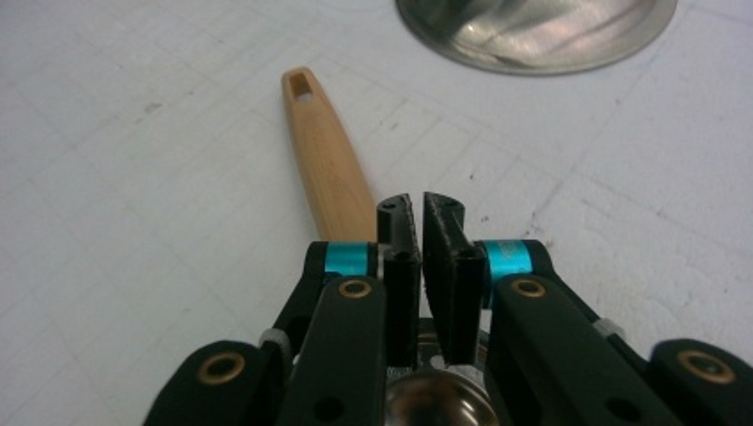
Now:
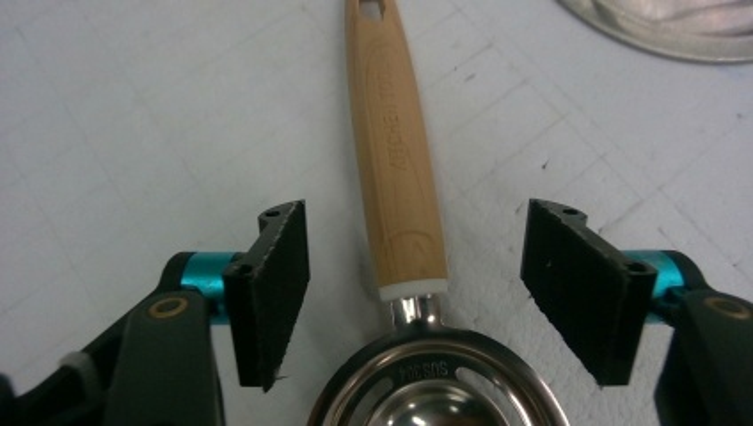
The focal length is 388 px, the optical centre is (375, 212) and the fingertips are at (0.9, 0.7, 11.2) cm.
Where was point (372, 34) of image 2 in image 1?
[304, 111]
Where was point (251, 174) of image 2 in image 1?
[226, 242]
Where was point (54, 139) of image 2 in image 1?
[58, 254]
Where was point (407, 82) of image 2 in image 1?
[338, 136]
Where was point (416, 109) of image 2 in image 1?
[349, 153]
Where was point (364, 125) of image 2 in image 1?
[309, 174]
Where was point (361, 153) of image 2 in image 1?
[311, 198]
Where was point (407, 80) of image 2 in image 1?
[338, 135]
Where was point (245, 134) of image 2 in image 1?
[218, 212]
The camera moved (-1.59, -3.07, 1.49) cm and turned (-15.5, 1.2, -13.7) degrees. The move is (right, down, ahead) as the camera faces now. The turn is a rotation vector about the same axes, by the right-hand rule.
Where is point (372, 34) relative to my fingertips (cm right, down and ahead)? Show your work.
In image 1: (304, 111)
Lens distortion: small
Corrected for the turn = (304, 111) rotated by (15.5, -1.2, 13.7) degrees = (329, -30)
Parallax in y = -30 - 34 = -64 px
Pixels from centre = -30 - 212 = -242 px
Depth = (focal length * move down - pixels from centre * move ahead) / parallax = (388 * (-3.07) - (-242) * 1.49) / (-64) = (-1191.16 - (-360.58)) / (-64) = -830.58 / (-64) = 13.0 cm
Right of the camera = (x - centre x) * depth / focal length = (372 - 375) * 13.0 / 388 = -0.1 cm
Down from the camera = (y - centre y) * depth / focal length = (34 - 212) * 13.0 / 388 = -6.0 cm
From the fingertips = (right, down, depth) - fingertips = (-0.1, -6.0, 13.0) - (0.9, 0.7, 11.2) = (-1.0, -6.7, 1.8) cm
If I closed now, would that point be between the fingertips? no
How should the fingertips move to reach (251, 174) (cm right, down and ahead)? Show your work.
In image 1: (226, 242)
Lens distortion: small
Corrected for the turn = (226, 242) rotated by (15.5, -1.2, 13.7) degrees = (222, 98)
Parallax in y = 98 - 174 = -76 px
Pixels from centre = 98 - 212 = -114 px
Depth = (focal length * move down - pixels from centre * move ahead) / parallax = (388 * (-3.07) - (-114) * 1.49) / (-76) = (-1191.16 - (-169.86)) / (-76) = -1021.3 / (-76) = 13.4 cm
Right of the camera = (x - centre x) * depth / focal length = (251 - 375) * 13.4 / 388 = -4.3 cm
Down from the camera = (y - centre y) * depth / focal length = (174 - 212) * 13.4 / 388 = -1.3 cm
From the fingertips = (right, down, depth) - fingertips = (-4.3, -1.3, 13.4) - (0.9, 0.7, 11.2) = (-5.2, -2.0, 2.2) cm
If I closed now, would that point be between the fingertips? no
